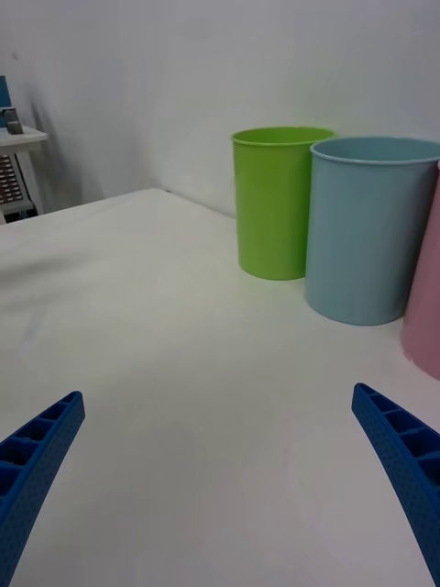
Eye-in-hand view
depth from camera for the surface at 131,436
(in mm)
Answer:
366mm or so.
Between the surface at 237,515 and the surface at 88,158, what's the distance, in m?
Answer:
That's roughly 1.513m.
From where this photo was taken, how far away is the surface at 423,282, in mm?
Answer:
The depth is 396mm.
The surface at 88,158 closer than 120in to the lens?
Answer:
Yes.
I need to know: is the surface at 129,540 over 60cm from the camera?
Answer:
No.
